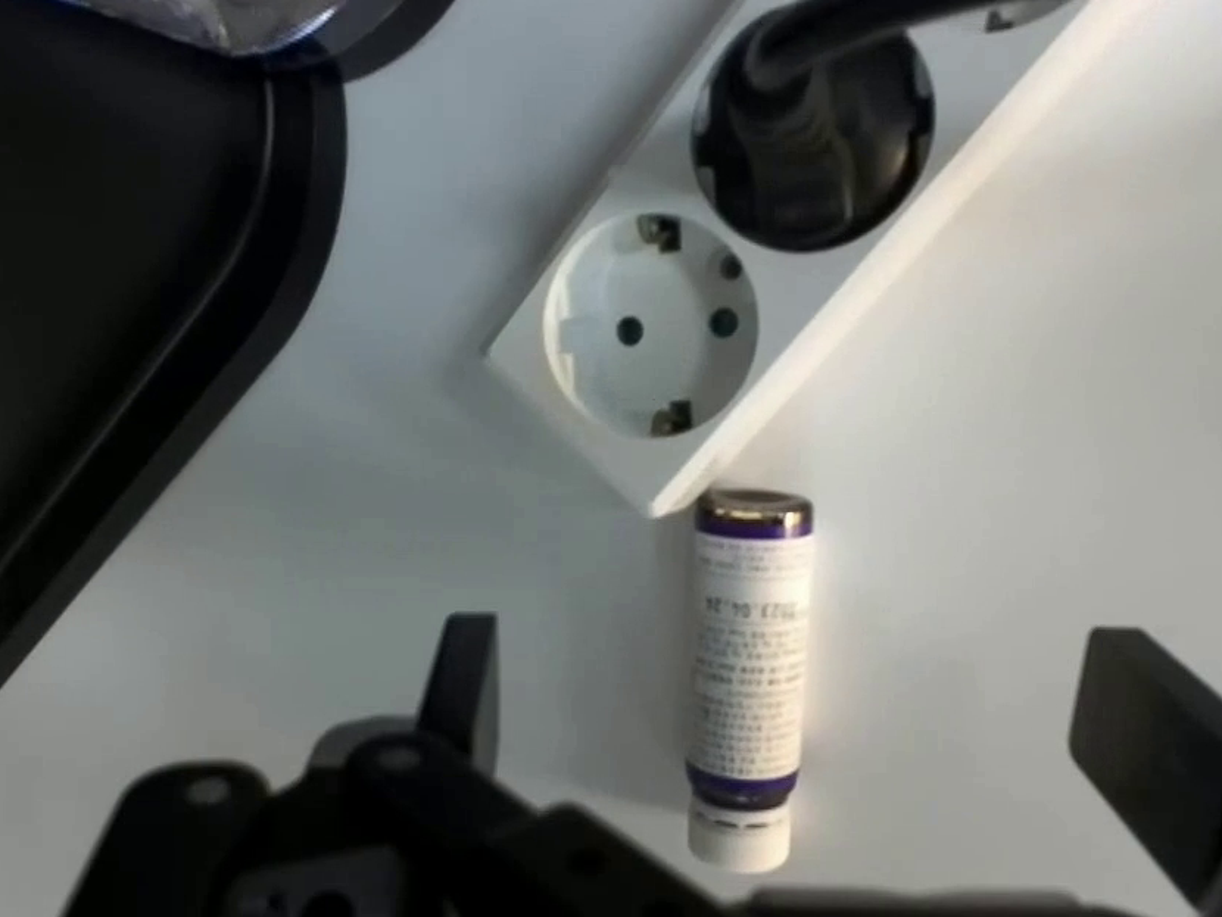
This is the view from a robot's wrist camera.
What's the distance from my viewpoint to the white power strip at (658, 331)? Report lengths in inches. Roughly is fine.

8 inches.

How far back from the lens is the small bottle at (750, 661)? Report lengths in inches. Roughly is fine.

8 inches.

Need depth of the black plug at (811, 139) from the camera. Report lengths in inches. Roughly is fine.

6 inches.

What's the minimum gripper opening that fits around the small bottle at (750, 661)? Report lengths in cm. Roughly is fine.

2 centimeters.

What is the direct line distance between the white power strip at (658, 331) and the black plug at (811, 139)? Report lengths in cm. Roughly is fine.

6 centimeters.

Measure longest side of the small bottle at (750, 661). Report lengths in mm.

80 millimeters.

